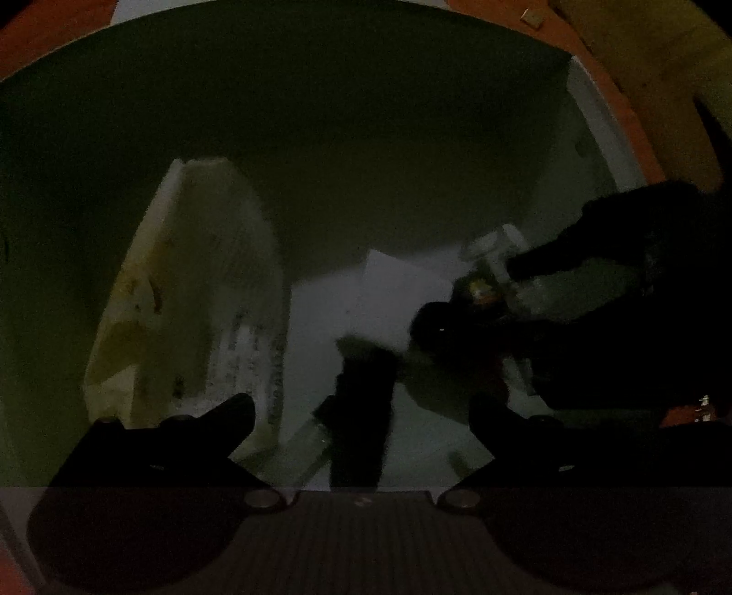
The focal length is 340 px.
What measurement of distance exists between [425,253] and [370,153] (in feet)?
0.271

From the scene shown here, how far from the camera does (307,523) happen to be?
5.1 cm

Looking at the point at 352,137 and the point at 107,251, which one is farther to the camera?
the point at 352,137

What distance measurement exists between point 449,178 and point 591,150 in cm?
11.4

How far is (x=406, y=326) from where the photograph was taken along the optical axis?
0.222 m

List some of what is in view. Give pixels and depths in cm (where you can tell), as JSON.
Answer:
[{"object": "white card", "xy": [393, 293], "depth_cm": 22.2}, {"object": "pale printed packet", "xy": [182, 298]}, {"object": "dim white box", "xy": [320, 137], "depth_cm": 21.4}]

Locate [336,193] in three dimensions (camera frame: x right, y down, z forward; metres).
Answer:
(-0.019, -0.085, 0.218)

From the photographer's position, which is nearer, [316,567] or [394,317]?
[316,567]

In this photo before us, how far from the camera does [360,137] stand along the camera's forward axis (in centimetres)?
22.3

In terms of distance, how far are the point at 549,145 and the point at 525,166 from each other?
0.034 meters

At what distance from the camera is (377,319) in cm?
22.0

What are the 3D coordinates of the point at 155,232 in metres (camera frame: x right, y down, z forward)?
(-0.086, -0.036, 0.118)

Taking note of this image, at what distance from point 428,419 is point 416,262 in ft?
0.355

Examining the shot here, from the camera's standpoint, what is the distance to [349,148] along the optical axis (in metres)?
0.221

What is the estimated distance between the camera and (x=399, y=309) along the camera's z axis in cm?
22.2

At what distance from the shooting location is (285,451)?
0.686 ft

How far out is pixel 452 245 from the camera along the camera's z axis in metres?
0.239
